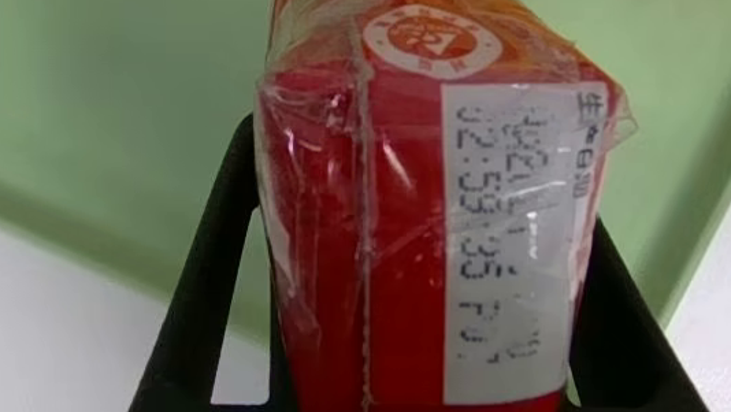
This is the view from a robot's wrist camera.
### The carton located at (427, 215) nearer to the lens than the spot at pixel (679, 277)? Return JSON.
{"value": true}

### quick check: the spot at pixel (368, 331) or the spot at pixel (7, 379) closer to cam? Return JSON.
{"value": "spot at pixel (368, 331)"}

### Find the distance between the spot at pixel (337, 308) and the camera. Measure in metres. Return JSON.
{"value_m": 0.080}

